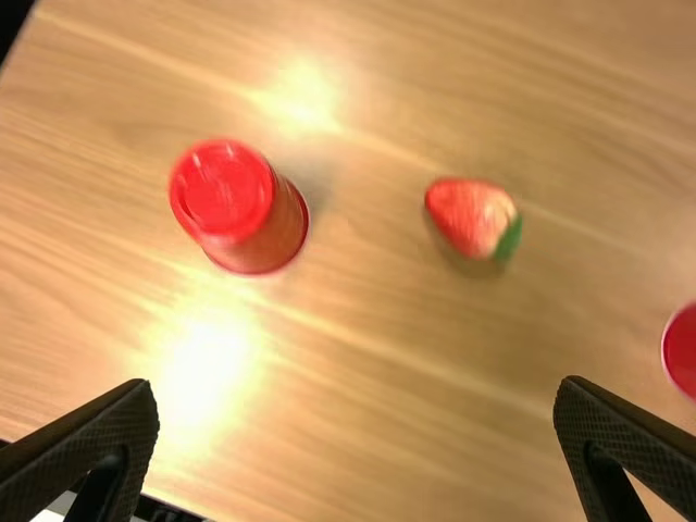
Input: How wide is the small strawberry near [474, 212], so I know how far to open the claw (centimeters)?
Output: about 7.1 centimeters
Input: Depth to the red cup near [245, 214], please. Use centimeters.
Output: about 24.9 centimeters
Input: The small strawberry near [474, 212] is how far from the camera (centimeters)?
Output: about 32.6 centimeters
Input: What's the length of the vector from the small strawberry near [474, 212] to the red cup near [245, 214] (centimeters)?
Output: about 17.5 centimeters
